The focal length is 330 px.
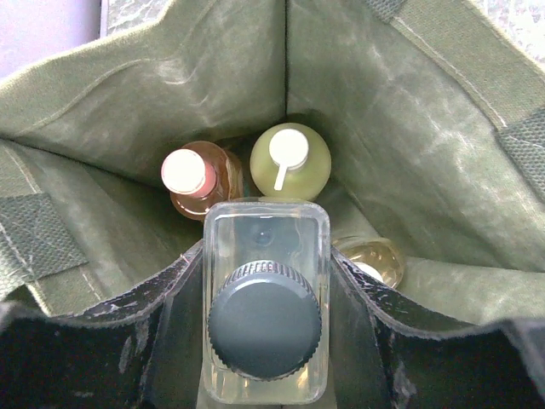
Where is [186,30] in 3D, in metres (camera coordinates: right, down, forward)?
(-0.041, -0.085, 0.159)

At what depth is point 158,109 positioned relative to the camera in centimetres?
21.8

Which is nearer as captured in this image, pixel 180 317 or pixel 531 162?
pixel 180 317

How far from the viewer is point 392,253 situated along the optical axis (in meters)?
0.274

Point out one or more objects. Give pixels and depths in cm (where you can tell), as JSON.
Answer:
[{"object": "yellow-green bottle", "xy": [289, 162], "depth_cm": 25.7}, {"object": "pale bottle", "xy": [372, 260], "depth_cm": 26.9}, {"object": "bag", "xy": [426, 128], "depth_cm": 18.6}, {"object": "clear square bottle", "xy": [266, 247]}, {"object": "orange bottle", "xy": [197, 177], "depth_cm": 22.2}]

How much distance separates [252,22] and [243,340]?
18.0cm

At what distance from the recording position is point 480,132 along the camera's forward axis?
159mm

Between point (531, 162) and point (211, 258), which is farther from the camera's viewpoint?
point (531, 162)

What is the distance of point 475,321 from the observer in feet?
0.581

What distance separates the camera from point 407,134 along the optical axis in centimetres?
20.2

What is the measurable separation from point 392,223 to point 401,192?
2.73 inches

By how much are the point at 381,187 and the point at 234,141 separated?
0.527 ft

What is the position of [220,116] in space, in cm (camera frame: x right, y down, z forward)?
(-4.1, -7.3, 27.0)

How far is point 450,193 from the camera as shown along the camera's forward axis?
0.655ft

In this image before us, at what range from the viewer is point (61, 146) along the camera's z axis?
7.09 inches

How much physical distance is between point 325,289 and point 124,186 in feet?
0.695

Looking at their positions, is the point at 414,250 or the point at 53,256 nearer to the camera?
the point at 53,256

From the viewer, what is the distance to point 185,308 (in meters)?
0.079
